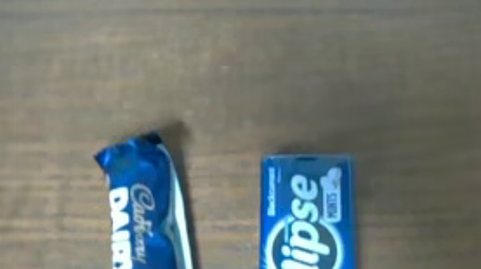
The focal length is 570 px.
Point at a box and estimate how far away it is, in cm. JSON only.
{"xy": [308, 217], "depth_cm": 23.1}
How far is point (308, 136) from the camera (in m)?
0.265
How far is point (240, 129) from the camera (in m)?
0.269
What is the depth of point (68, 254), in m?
0.261
